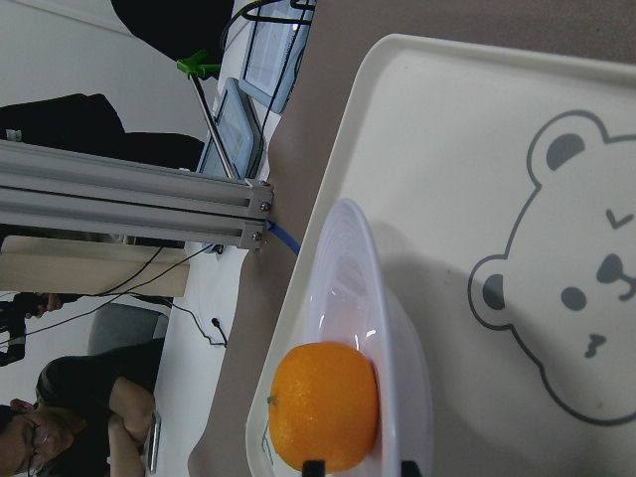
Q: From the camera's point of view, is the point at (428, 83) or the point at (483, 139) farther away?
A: the point at (428, 83)
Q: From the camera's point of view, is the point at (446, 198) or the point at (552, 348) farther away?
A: the point at (446, 198)
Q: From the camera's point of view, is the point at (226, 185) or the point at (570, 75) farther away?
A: the point at (226, 185)
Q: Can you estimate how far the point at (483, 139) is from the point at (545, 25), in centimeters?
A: about 5.7 centimeters
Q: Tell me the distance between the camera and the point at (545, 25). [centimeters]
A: about 21.2 centimeters
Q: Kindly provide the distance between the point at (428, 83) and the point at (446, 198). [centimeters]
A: about 7.4 centimeters
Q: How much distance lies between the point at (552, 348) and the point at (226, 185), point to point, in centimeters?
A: about 32.1 centimeters
